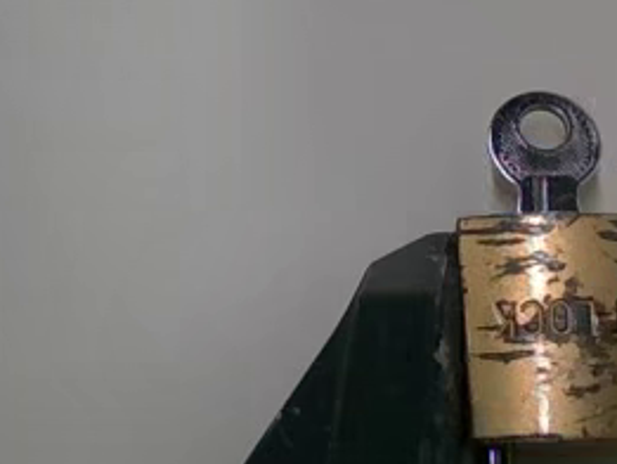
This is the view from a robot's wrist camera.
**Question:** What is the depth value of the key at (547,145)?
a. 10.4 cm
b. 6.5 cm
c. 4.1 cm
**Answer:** a.

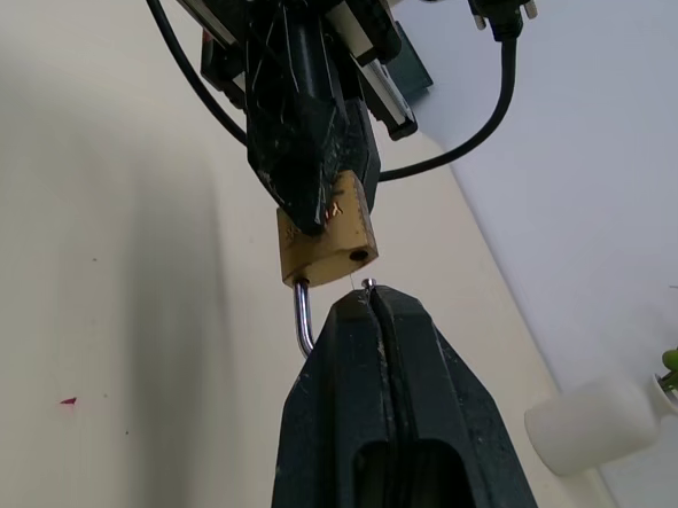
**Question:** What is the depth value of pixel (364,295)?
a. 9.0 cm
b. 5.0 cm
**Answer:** a.

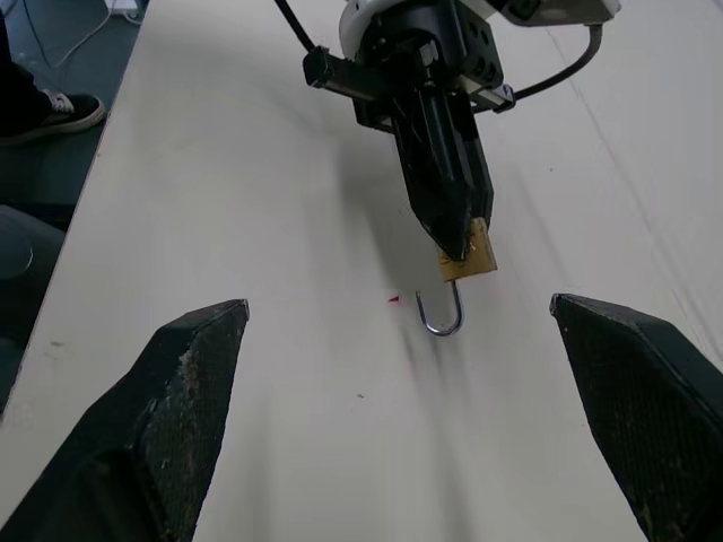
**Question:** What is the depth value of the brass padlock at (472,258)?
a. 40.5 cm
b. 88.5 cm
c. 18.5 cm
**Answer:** c.

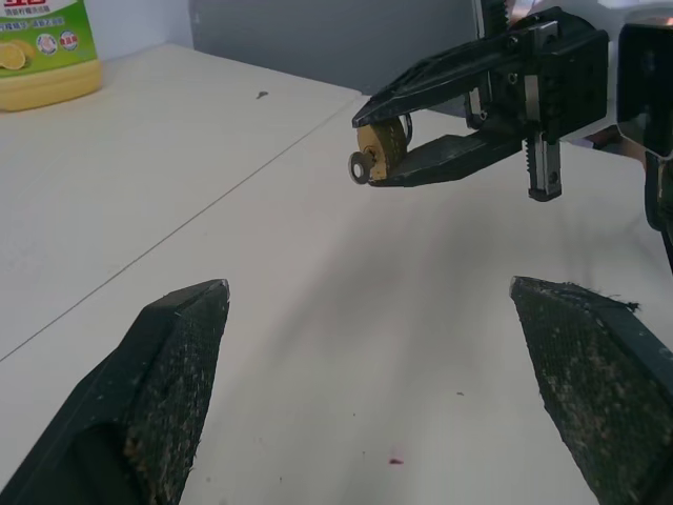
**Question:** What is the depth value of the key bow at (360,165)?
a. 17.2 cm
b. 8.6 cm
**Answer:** a.

